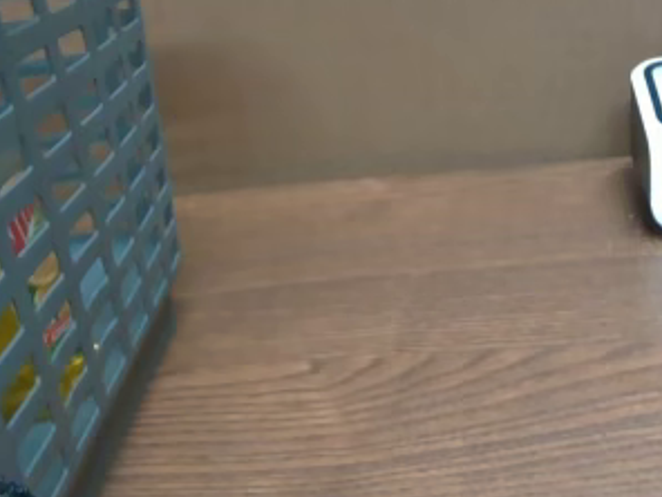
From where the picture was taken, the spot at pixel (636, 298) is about 414mm away.
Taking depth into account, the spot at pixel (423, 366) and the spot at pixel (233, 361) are 111mm apart.
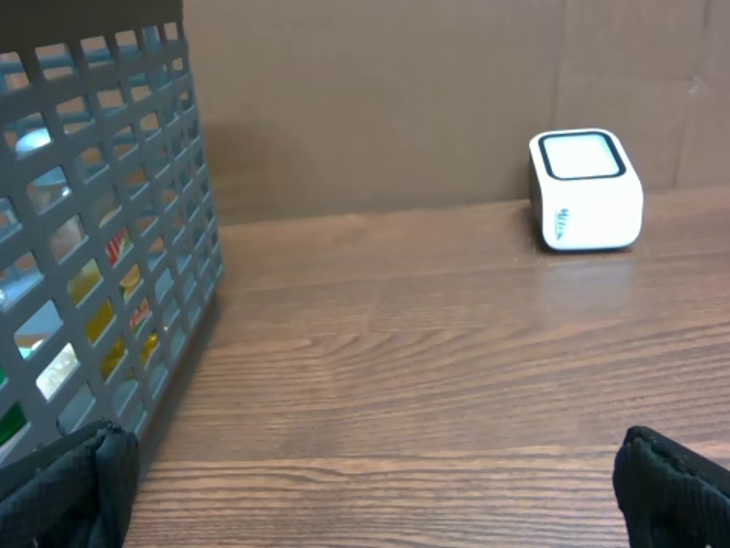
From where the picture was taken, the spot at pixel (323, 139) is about 599mm away.
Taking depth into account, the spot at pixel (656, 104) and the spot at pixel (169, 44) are 507mm apart.
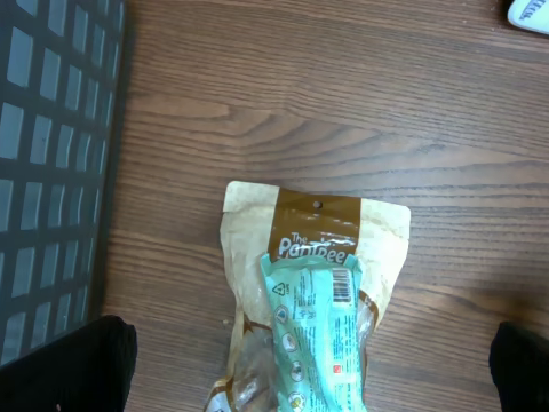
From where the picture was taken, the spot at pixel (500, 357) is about 87mm away.
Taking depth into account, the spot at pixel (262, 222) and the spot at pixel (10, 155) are 162mm apart.
